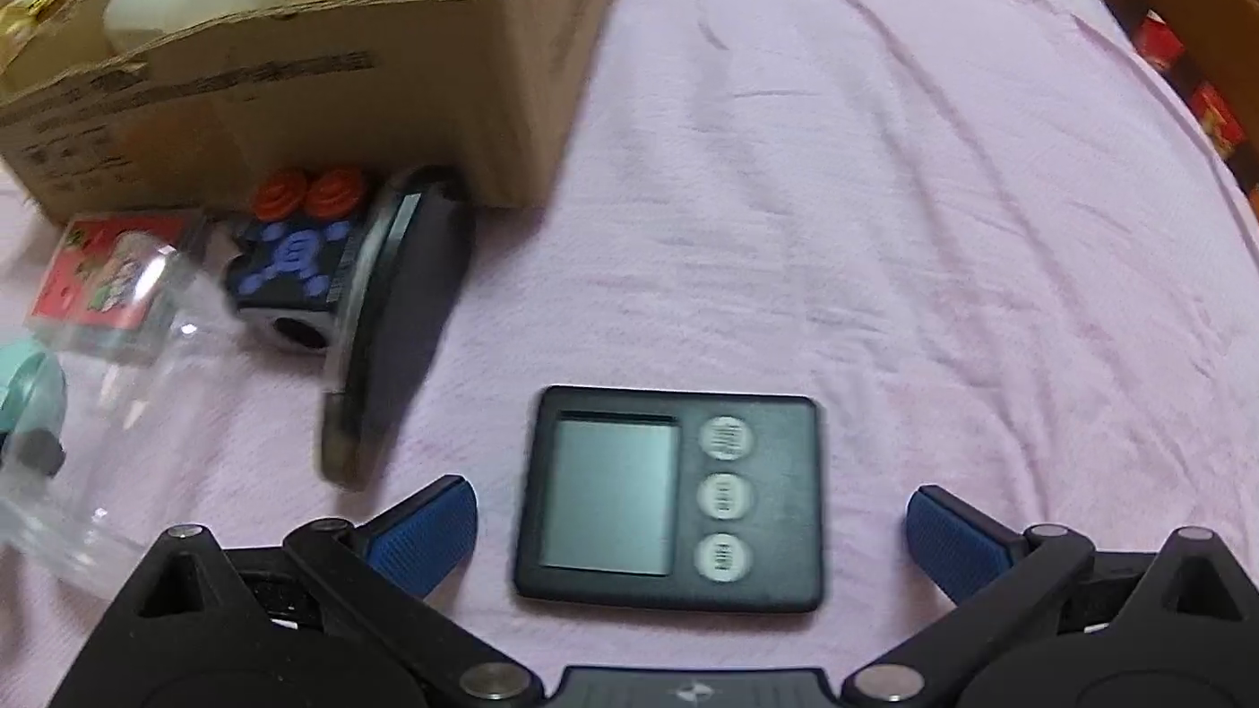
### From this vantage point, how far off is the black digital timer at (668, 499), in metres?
The black digital timer at (668, 499) sits about 0.144m away.

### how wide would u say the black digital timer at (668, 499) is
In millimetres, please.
67mm wide.

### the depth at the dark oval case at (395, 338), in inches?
It's roughly 5.9in from the lens.

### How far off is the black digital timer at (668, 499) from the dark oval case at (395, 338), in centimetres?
Looks like 7.5cm.

